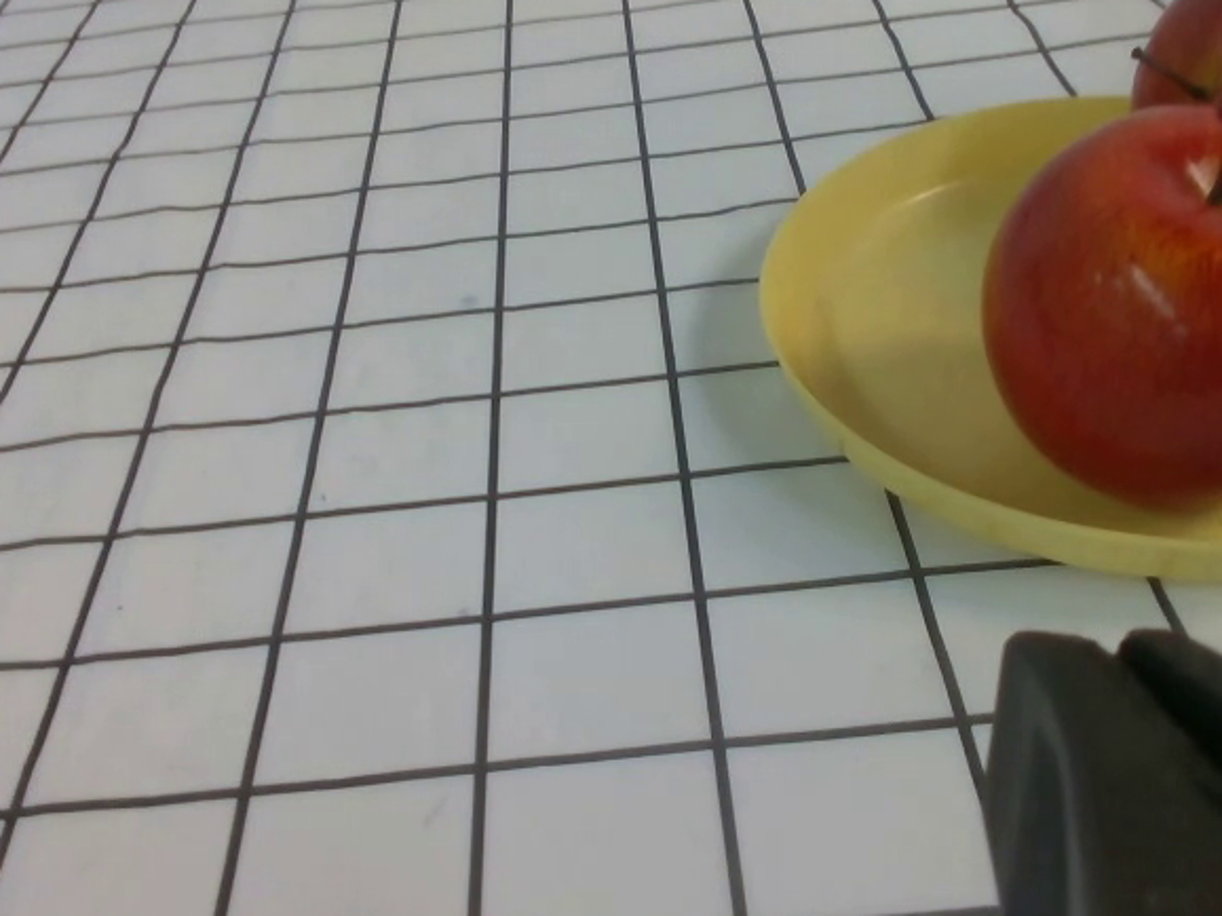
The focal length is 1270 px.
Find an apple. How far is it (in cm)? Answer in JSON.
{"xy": [1140, 315], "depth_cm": 24.1}
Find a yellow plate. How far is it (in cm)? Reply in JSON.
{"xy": [887, 336], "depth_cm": 33.8}
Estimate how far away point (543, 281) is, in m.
0.381
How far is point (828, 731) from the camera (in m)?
0.253
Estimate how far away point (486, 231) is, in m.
0.406
